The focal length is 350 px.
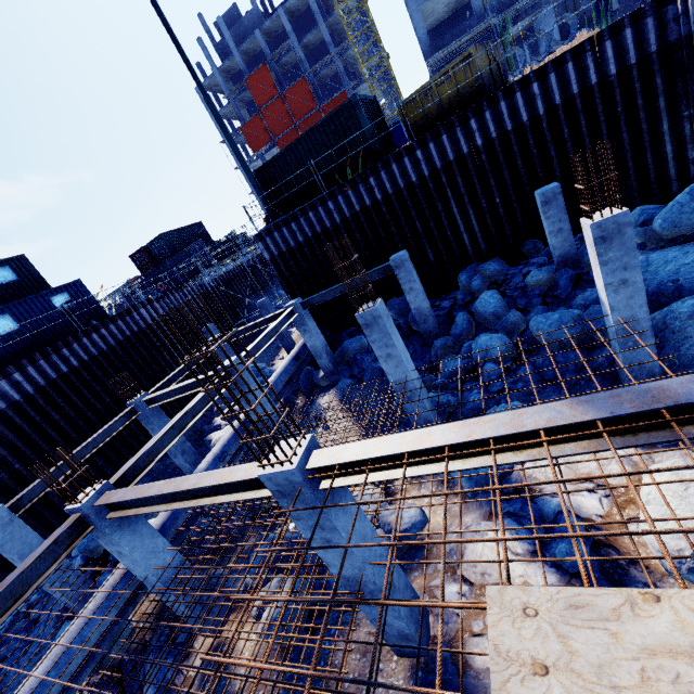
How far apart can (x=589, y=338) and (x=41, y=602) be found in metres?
19.1

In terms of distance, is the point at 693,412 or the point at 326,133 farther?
the point at 326,133

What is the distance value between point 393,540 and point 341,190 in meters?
14.1

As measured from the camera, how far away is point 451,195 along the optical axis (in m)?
13.4

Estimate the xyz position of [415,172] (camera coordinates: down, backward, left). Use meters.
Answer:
(-6.71, -13.38, -2.65)

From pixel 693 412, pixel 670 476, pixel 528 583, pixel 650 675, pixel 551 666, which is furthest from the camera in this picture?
pixel 528 583

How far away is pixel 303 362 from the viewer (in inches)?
727

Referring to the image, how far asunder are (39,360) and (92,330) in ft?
8.95

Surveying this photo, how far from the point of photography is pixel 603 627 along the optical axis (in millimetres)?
1787

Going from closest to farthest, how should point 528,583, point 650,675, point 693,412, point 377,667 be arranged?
point 650,675
point 693,412
point 377,667
point 528,583

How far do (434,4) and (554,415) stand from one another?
3342cm

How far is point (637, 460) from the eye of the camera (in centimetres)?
587

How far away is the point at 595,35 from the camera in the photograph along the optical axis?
10391 millimetres

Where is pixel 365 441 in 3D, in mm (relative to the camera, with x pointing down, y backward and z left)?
(1141, -4172, -228)

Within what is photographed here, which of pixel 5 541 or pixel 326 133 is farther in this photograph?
pixel 326 133

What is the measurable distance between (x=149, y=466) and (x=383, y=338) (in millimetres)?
6162

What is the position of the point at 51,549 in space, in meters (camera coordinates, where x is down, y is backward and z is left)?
(3.52, -6.04, 5.14)

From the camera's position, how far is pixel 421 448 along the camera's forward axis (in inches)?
143

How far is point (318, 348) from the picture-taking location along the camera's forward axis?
1552 cm

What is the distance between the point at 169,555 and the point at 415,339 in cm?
1066

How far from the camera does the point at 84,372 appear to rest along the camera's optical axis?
51.8 ft

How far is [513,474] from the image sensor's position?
735 cm

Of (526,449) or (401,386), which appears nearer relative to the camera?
(526,449)
